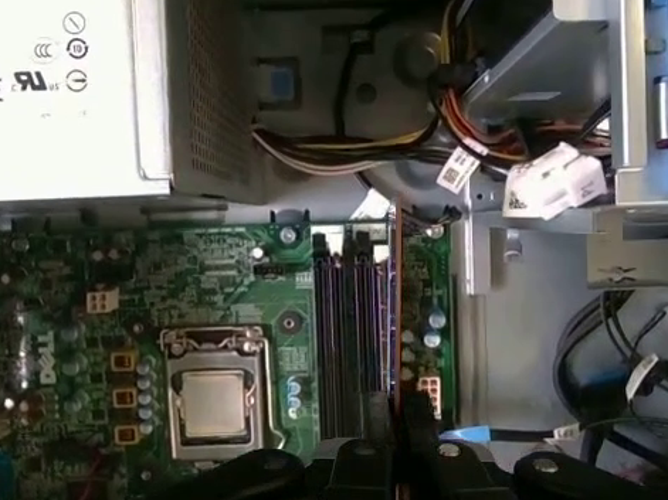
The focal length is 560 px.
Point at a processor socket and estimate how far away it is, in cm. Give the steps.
Pixel: (219, 367)
Endpoints: (169, 397), (270, 387)
Size in the image = √((270 - 169)² + (397 - 387)²) = 101 px
Real size ≈ 5.0 cm
Depth = focal length × real size / size in the image = 560 × 5.0 / 101 = 27.7 cm
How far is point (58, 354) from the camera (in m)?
0.278
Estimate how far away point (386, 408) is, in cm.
14.8
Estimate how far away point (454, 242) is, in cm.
28.6
